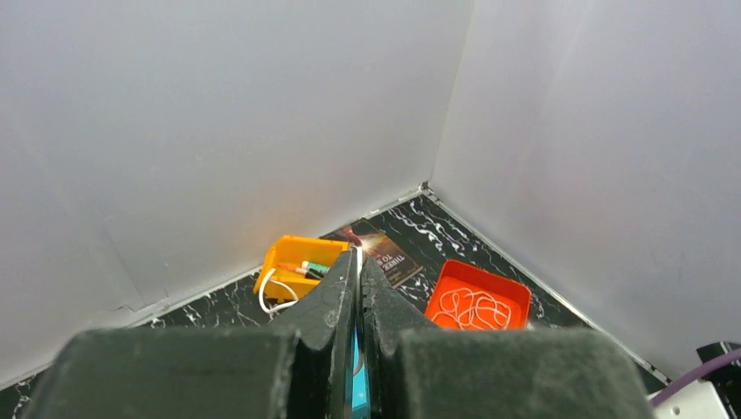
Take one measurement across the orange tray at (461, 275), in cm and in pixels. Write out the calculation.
True size ≈ 19.4 cm
Edge pixels: (435, 288), (526, 321)
Size in the image = √((526 - 435)² + (321 - 288)²) = 97 px
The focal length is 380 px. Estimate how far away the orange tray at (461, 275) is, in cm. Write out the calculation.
Distance = focal length × true size / size in the image = 380 × 19.4 / 97 = 76.0 cm
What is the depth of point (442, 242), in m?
0.941
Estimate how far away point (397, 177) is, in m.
1.017
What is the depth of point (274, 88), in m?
0.656
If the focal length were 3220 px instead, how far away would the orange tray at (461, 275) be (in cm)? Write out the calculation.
Distance = focal length × true size / size in the image = 3220 × 19.4 / 97 = 644.0 cm
